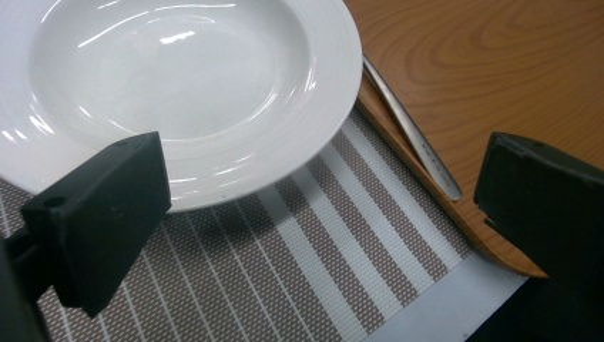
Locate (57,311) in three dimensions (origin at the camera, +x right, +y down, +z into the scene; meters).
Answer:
(-0.108, 0.062, 0.136)

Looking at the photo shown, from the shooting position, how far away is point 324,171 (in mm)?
183

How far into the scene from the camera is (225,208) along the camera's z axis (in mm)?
166

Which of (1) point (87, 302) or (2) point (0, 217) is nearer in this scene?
(1) point (87, 302)

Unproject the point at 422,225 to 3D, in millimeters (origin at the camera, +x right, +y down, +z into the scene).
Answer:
(68, 31, 174)

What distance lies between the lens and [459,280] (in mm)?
163

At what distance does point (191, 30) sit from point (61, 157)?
4.74 inches

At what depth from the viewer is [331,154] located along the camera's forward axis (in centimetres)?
18.9

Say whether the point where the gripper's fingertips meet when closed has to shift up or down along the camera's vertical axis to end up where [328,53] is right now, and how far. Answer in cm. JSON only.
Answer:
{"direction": "up", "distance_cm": 6.6}

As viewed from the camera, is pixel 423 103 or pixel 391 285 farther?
pixel 423 103

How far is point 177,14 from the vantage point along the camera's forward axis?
0.705 feet

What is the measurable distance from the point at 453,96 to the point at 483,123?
27mm

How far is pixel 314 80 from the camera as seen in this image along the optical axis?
17.7 cm

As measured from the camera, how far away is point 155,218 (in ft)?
0.262

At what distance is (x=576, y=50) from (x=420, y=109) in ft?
0.552

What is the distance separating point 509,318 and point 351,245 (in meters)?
0.087

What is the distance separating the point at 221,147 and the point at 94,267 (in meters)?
0.112

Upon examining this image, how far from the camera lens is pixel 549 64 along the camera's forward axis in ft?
0.805

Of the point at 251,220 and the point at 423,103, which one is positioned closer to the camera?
the point at 251,220

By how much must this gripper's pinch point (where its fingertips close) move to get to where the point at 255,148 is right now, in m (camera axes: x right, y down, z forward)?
(-0.027, -0.006, 0.044)

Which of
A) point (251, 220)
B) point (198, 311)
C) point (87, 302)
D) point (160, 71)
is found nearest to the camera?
point (87, 302)

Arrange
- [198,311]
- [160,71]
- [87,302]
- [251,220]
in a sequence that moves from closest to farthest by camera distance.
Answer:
[87,302], [198,311], [251,220], [160,71]

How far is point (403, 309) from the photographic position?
6.02 inches

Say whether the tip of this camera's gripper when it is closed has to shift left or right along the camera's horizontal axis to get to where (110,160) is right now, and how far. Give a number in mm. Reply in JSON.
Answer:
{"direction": "left", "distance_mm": 47}

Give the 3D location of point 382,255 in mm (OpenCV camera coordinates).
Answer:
(43, 45, 164)

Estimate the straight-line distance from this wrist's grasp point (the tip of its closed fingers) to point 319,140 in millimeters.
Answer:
46
